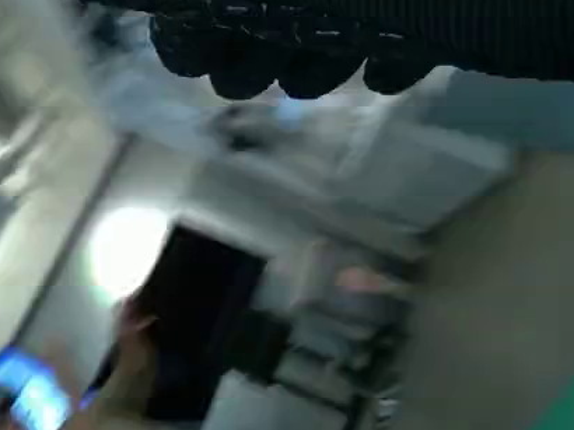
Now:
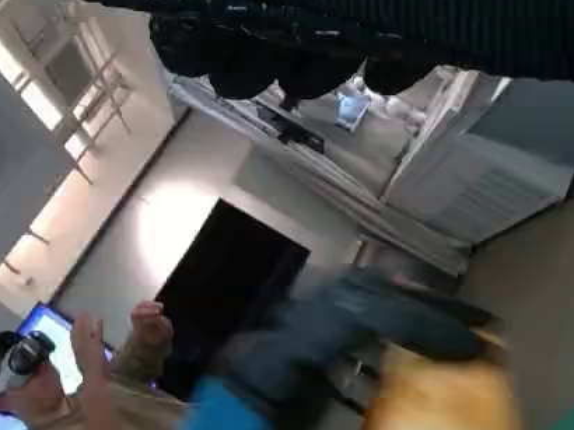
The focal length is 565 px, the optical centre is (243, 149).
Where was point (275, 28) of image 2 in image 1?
on the gripper
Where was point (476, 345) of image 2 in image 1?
moved
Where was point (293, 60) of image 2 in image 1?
on the gripper
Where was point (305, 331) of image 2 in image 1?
moved
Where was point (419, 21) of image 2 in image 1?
on the gripper
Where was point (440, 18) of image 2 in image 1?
on the gripper
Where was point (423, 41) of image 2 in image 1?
on the gripper
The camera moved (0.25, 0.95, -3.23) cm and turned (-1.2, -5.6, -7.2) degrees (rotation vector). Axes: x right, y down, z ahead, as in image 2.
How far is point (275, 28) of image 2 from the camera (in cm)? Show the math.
In image 1: it moves with the camera, so can't triangulate
Estimated depth ≈ 9.6 cm
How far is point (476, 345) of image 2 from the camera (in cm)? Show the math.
In image 1: it moved, so can't triangulate
Estimated depth ≈ 16.4 cm
